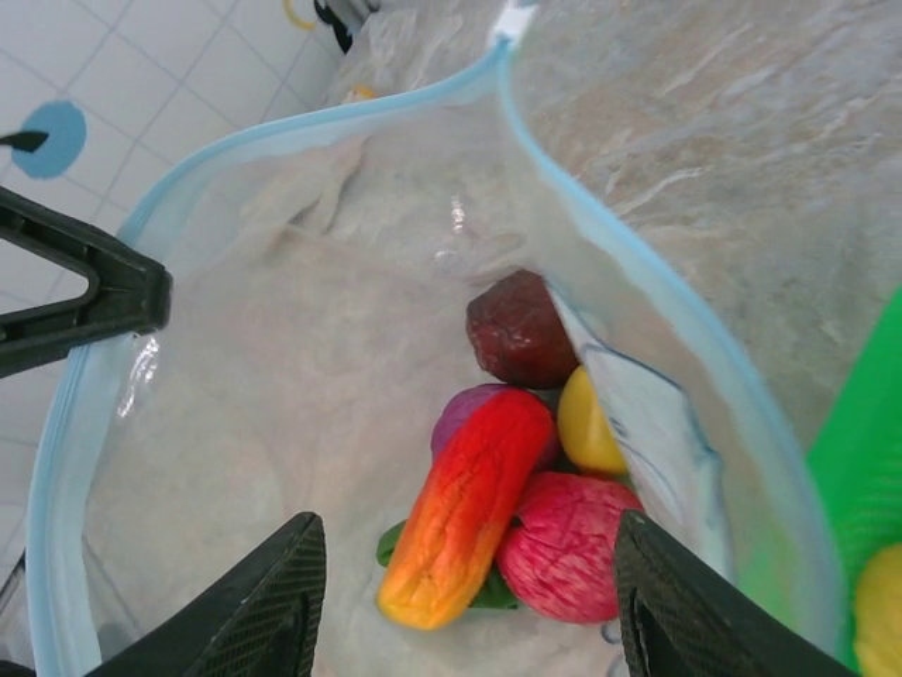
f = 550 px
Question: If the image is split into two equal columns numbered 0 and 1 from the left, which holds the yellow toy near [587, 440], column 0 or column 1?
Answer: Column 1

Question: If this image were projected onto a see-through screen, is the yellow toy on the left or right for viewers behind the screen?
Answer: Left

